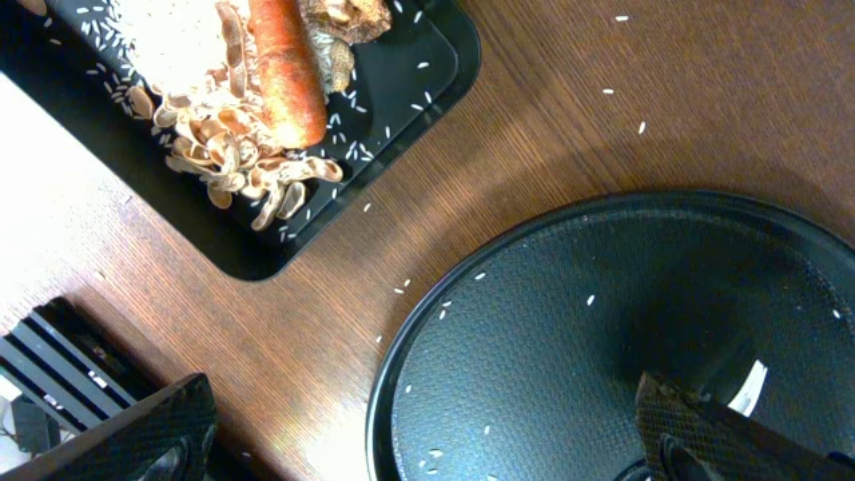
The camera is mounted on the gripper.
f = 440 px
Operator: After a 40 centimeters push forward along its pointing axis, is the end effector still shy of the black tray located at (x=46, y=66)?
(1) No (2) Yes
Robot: 1
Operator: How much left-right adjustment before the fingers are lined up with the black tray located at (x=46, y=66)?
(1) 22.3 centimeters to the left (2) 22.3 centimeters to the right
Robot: 1
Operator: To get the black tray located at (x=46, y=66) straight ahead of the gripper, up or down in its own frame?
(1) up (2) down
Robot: 1
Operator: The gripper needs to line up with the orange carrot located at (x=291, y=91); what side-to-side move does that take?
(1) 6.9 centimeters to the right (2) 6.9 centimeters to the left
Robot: 2
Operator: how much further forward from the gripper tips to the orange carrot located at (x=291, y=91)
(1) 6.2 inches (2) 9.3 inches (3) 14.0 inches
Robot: 1
